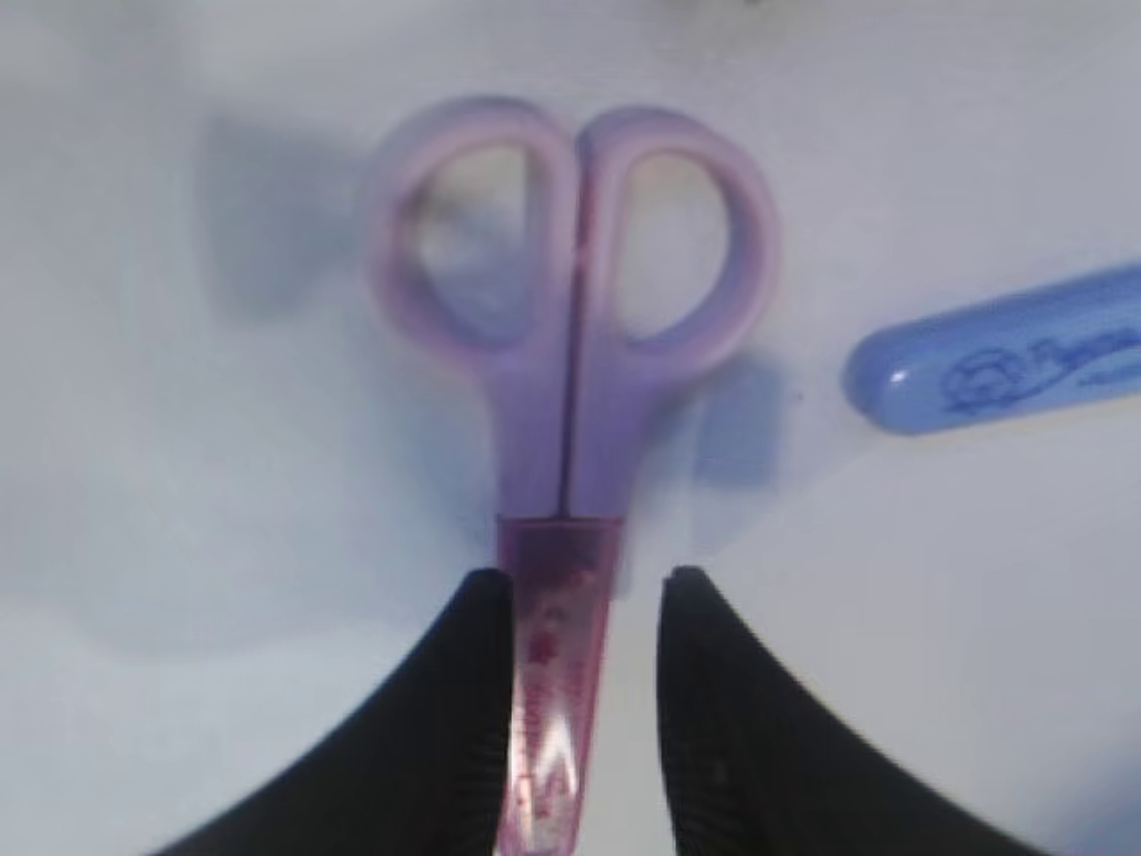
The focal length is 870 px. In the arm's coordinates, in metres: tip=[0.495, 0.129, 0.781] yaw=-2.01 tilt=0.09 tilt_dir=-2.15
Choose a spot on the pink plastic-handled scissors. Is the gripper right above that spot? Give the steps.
Pink plastic-handled scissors: at (576, 387)
Where the gripper would land: (582, 605)
Offset right in the picture ≈ -0.001 m
Offset up in the picture ≈ 0.034 m
Picture right, in the arm's axes = (cos(yaw), sin(yaw)) = (cos(-2.01), sin(-2.01)) = (-0.425, -0.905)
Picture up, in the arm's axes = (-sin(yaw), cos(yaw)) = (0.905, -0.425)
Move = offset right × picture right + offset up × picture up = -0.001 × (-0.425, -0.905) + 0.034 × (0.905, -0.425) = (0.031, -0.014) m
New position = tip + move = (0.495, 0.129) + (0.031, -0.014) = (0.526, 0.115) m
Length of the move = √(0.031² + (-0.014)²) = 0.034 m
Lined up (within 0.02 m)? 0.034 ≥ 0.02, so no
